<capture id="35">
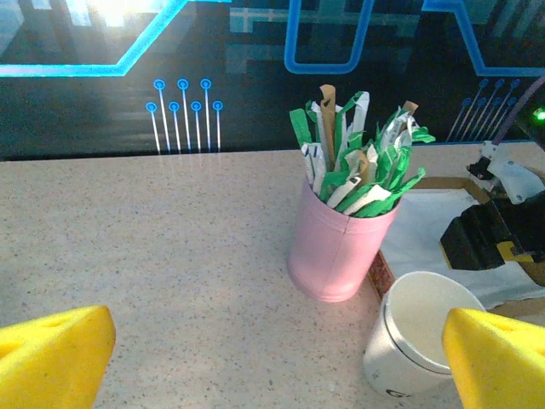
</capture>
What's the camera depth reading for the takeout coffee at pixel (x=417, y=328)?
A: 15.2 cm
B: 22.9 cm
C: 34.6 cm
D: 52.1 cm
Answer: C: 34.6 cm
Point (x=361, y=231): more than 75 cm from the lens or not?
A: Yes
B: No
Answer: B: No
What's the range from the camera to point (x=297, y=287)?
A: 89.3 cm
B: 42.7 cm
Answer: B: 42.7 cm
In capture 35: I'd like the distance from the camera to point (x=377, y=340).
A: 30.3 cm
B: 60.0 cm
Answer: A: 30.3 cm
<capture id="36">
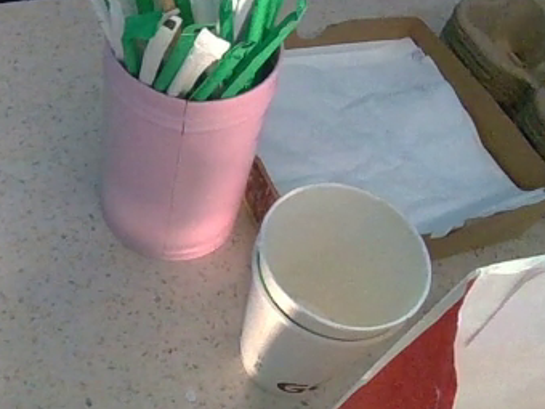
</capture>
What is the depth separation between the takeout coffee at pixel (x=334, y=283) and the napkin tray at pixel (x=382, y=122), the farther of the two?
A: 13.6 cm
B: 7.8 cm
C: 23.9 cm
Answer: A: 13.6 cm
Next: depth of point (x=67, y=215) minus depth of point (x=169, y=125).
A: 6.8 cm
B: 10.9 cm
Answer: B: 10.9 cm
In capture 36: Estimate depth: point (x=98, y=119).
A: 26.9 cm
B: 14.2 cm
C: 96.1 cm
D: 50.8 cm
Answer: D: 50.8 cm
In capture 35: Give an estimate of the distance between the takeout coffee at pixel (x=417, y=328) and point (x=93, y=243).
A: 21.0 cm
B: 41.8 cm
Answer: B: 41.8 cm
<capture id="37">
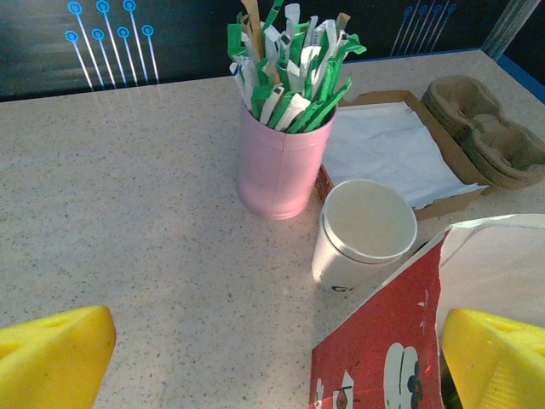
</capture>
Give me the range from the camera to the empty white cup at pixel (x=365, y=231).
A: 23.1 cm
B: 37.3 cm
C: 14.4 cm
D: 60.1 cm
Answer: B: 37.3 cm
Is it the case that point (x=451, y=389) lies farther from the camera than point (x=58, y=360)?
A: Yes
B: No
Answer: A: Yes
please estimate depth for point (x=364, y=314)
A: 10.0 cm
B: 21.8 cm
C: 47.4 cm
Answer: B: 21.8 cm
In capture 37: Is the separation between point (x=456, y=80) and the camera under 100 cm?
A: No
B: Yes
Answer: B: Yes
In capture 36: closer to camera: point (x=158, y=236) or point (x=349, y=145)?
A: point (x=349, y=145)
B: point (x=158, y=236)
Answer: B: point (x=158, y=236)
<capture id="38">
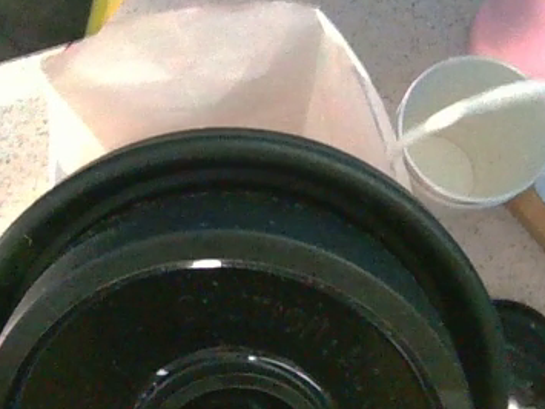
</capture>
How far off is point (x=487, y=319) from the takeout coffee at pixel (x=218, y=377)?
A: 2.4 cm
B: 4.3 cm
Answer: B: 4.3 cm
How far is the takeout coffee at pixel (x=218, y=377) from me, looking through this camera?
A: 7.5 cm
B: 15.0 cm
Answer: A: 7.5 cm
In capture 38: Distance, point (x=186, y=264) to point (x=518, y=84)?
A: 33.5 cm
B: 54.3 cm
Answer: A: 33.5 cm
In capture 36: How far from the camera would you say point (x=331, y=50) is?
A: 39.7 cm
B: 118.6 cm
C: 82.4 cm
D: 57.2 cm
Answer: D: 57.2 cm
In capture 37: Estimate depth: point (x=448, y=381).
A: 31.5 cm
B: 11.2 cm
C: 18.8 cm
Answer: A: 31.5 cm
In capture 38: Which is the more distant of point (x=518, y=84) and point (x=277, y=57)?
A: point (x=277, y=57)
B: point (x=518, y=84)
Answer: B: point (x=518, y=84)
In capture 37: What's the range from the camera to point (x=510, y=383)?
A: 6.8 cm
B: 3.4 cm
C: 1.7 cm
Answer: A: 6.8 cm
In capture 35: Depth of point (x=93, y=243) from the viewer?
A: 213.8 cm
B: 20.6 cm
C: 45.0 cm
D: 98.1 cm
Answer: C: 45.0 cm
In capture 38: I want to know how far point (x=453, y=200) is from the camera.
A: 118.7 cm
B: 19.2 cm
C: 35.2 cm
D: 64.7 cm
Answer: C: 35.2 cm
